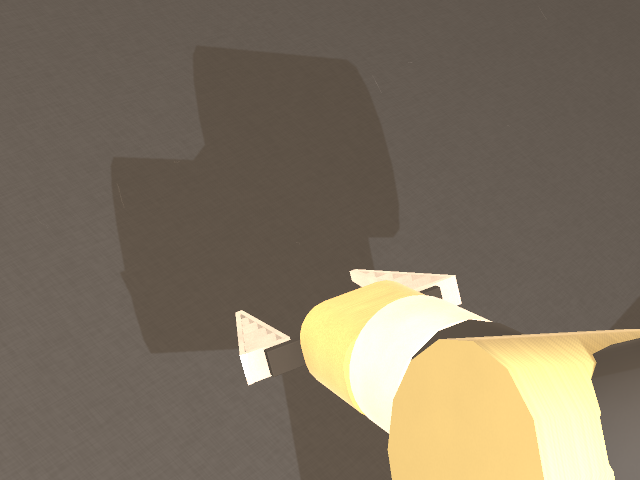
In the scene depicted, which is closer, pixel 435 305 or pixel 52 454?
pixel 435 305

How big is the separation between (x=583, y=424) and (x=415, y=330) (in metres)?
0.124

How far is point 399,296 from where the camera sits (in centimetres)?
56.0

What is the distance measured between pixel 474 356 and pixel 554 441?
1.60 inches

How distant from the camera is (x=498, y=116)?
45.34 inches

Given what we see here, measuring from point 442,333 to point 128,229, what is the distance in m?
0.421

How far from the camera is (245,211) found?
0.908 meters

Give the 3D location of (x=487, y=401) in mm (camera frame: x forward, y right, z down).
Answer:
(384, 56, 54)

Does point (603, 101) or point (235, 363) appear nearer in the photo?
point (235, 363)

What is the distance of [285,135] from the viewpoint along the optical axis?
99.5 centimetres

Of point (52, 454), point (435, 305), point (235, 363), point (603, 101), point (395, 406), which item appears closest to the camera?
point (395, 406)

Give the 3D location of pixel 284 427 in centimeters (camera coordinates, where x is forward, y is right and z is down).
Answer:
(77.7, -2.4, 12.6)

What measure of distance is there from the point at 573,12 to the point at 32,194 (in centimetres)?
78.3

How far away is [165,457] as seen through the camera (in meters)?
0.723

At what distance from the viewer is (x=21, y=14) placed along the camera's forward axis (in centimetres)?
96.5

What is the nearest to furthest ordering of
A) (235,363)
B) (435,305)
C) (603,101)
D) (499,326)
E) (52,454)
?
1. (499,326)
2. (435,305)
3. (52,454)
4. (235,363)
5. (603,101)

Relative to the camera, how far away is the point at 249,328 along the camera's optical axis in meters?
0.631

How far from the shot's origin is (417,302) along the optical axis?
517 mm

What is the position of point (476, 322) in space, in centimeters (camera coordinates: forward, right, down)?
(47.5, 6.4, 3.4)

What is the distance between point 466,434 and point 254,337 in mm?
238

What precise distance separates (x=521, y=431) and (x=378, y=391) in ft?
0.426

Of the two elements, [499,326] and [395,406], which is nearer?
[395,406]

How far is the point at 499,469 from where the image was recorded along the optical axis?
0.379 m
